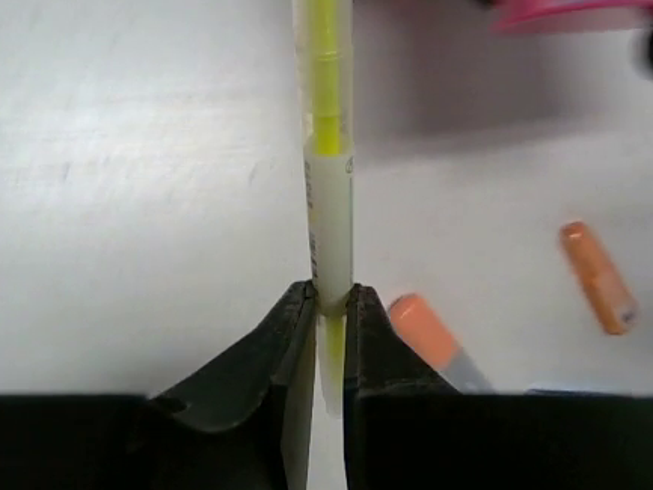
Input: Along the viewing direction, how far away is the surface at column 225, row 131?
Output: 310 millimetres
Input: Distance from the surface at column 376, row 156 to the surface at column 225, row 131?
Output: 87 millimetres
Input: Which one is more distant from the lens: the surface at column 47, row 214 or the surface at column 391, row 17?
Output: the surface at column 391, row 17
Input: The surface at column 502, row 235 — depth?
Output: 370 millimetres
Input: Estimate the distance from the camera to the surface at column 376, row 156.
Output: 340 millimetres
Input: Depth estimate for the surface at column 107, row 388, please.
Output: 290 millimetres
